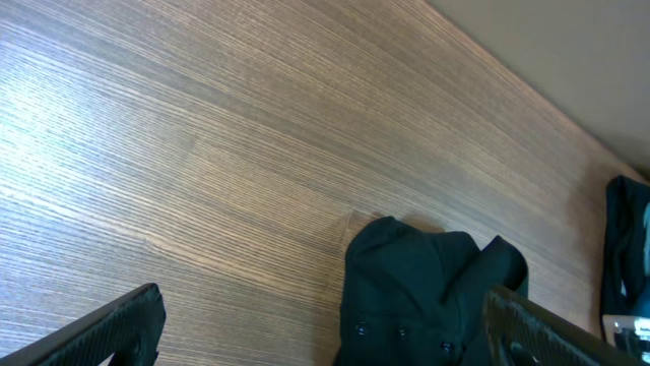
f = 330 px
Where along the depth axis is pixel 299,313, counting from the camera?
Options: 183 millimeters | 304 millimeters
304 millimeters
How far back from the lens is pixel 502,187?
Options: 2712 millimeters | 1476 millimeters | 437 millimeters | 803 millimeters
437 millimeters
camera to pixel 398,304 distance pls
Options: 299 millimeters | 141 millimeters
299 millimeters
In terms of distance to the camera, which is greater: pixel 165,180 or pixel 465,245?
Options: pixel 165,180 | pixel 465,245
pixel 465,245
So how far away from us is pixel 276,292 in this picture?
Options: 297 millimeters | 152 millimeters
297 millimeters
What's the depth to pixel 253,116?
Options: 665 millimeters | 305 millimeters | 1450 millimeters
305 millimeters
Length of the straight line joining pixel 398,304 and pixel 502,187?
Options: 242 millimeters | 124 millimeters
242 millimeters
